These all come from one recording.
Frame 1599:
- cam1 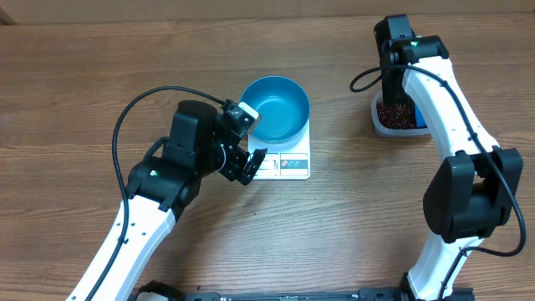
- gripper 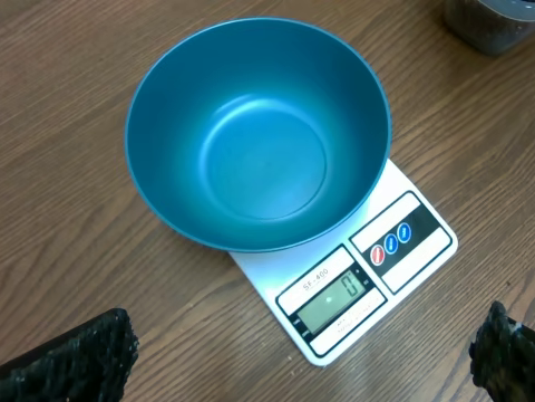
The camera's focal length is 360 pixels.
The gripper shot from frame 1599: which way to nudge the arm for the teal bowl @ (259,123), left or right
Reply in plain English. To grasp the teal bowl @ (259,123), the jaws have to slide left.
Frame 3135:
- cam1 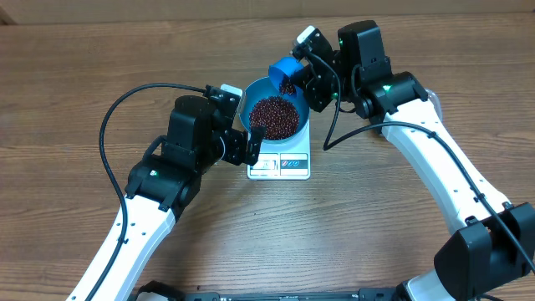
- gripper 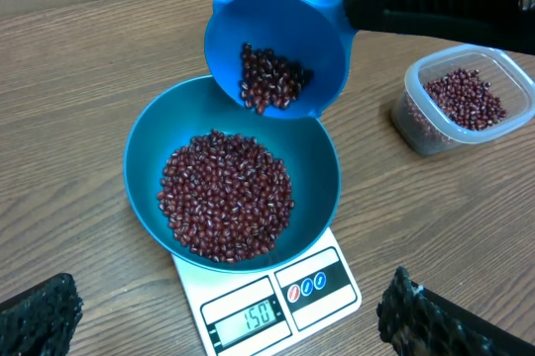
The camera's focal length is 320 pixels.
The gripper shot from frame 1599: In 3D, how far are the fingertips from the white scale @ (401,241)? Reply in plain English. The distance from the fingertips to the white scale @ (401,241) is 206 mm.
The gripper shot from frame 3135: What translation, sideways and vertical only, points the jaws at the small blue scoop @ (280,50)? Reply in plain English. To center the small blue scoop @ (280,50) on the tool axis, the gripper moves 29 mm to the right and 55 mm up.
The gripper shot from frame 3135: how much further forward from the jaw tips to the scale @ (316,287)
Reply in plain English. The remaining forward travel before the fingers are even with the scale @ (316,287) is 153 mm.
